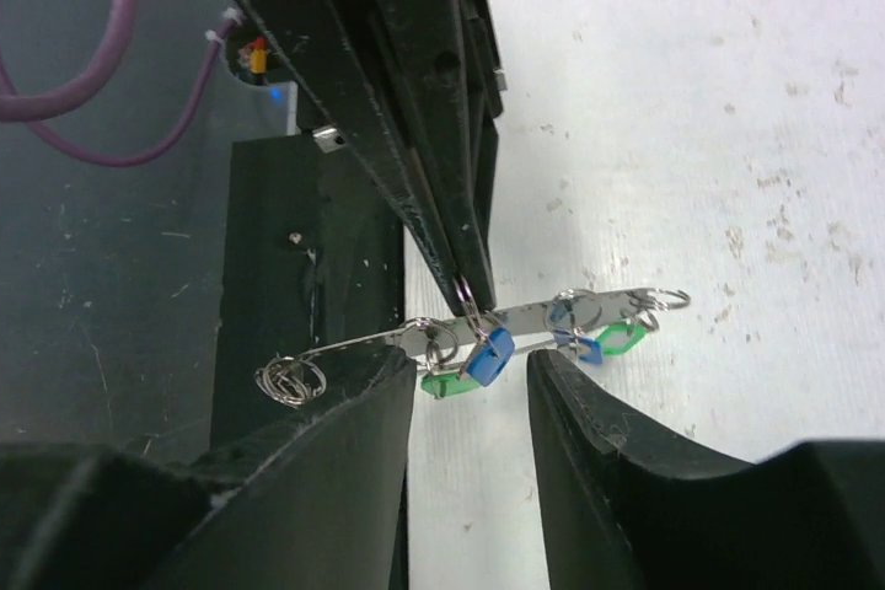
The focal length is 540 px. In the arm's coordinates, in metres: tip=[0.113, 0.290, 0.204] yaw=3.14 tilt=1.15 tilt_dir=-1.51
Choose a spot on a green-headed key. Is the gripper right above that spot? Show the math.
Green-headed key: pixel (451, 385)
Spot straight below the gripper: (485, 377)
Error right in the image ≈ -0.013 m
Error up in the image ≈ -0.002 m
Image right, in the arm's axes = (cos(yaw), sin(yaw)) = (cos(3.14), sin(3.14)) = (-1.000, 0.002)
Image up, in the arm's axes = (-sin(yaw), cos(yaw)) = (-0.002, -1.000)
Move = error right · image right + error up · image up = -0.013 · (-1.000, 0.002) + (-0.002) · (-0.002, -1.000) = (0.013, 0.002) m
New position = tip + move = (0.113, 0.290) + (0.013, 0.002) = (0.126, 0.292) m
Distance to move = √(0.013² + 0.002²) = 0.013 m
Lined up (within 0.02 m)? 0.013 < 0.02, so yes
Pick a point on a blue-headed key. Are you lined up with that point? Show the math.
Blue-headed key: pixel (491, 357)
Spot straight below the gripper: (485, 377)
Error right in the image ≈ 0.002 m
Error up in the image ≈ 0.006 m
Image right, in the arm's axes = (cos(yaw), sin(yaw)) = (cos(3.14), sin(3.14)) = (-1.000, 0.002)
Image up, in the arm's axes = (-sin(yaw), cos(yaw)) = (-0.002, -1.000)
Move = error right · image right + error up · image up = 0.002 · (-1.000, 0.002) + 0.006 · (-0.002, -1.000) = (-0.002, -0.006) m
New position = tip + move = (0.113, 0.290) + (-0.002, -0.006) = (0.111, 0.284) m
Distance to move = √((-0.002)² + (-0.006)²) = 0.006 m
Lined up (within 0.02 m)? 0.006 < 0.02, so yes
